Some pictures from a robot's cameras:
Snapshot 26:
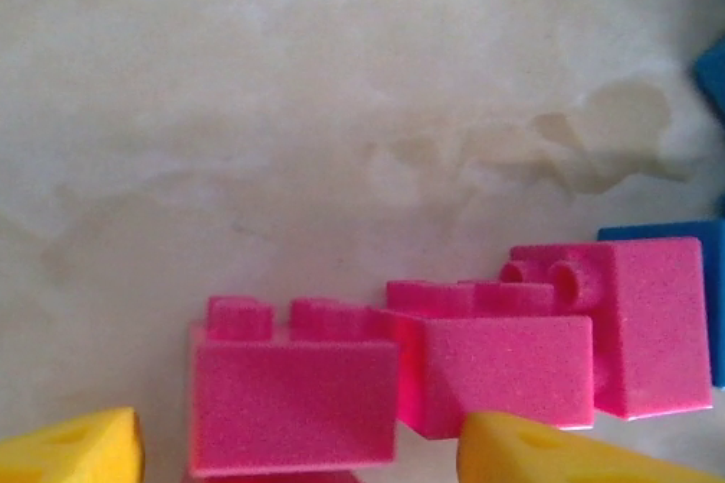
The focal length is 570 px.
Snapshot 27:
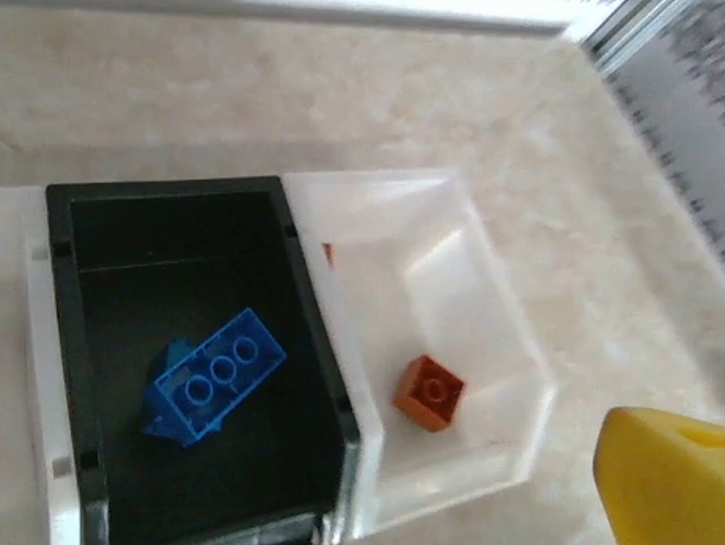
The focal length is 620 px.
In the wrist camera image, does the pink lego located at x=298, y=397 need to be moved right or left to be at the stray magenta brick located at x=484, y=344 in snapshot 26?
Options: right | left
right
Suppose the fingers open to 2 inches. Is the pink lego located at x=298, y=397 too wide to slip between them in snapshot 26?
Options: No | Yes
No
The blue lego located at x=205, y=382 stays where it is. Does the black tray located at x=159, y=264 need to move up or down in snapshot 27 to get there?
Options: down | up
down
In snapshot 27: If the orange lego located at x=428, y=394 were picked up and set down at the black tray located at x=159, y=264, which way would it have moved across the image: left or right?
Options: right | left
left
